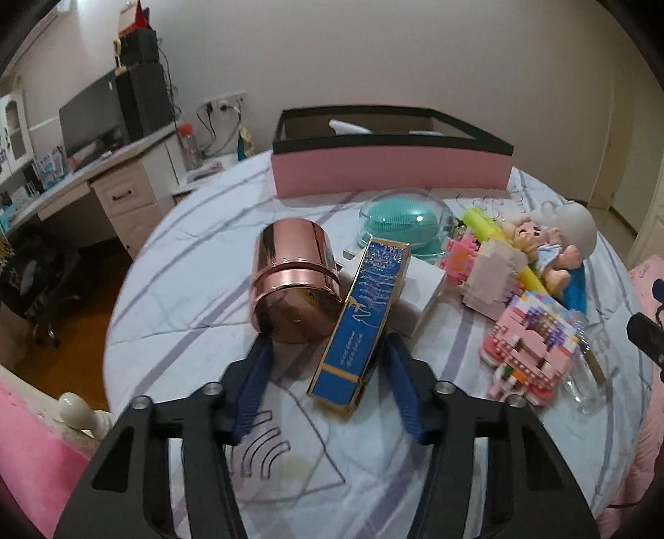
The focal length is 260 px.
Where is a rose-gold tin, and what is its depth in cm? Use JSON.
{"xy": [292, 278], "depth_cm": 10.6}
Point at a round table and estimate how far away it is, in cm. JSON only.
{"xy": [182, 265], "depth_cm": 17.0}
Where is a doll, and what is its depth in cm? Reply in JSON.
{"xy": [539, 249], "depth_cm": 12.8}
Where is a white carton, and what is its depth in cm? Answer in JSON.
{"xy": [418, 290], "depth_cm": 12.0}
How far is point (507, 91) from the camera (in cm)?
104.3
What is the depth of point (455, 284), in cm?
13.5
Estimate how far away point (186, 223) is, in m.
0.22
